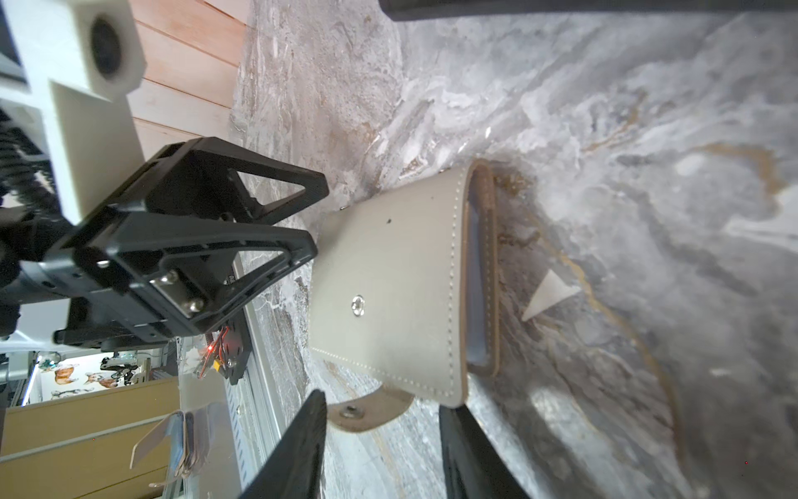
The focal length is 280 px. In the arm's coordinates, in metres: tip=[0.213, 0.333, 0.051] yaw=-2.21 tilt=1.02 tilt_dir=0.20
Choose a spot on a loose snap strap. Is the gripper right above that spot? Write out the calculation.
Loose snap strap: at (367, 411)
Going straight down, the gripper lands at: (446, 379)
Gap right in the image ≈ -0.019 m
Gap up in the image ≈ -0.010 m
Image right, in the arm's axes = (cos(yaw), sin(yaw)) = (cos(-2.21), sin(-2.21)) = (-0.597, -0.803)
Image up, in the arm's axes = (-sin(yaw), cos(yaw)) = (0.803, -0.597)
Move = gap right × image right + gap up × image up = -0.019 × (-0.597, -0.803) + (-0.010) × (0.803, -0.597) = (0.003, 0.021) m
Target = tip + move = (0.213, 0.333) + (0.003, 0.021) = (0.216, 0.354) m
Distance to move = √(0.003² + 0.021²) = 0.021 m
Lined up (within 0.02 m)? 0.021 ≥ 0.02, so no
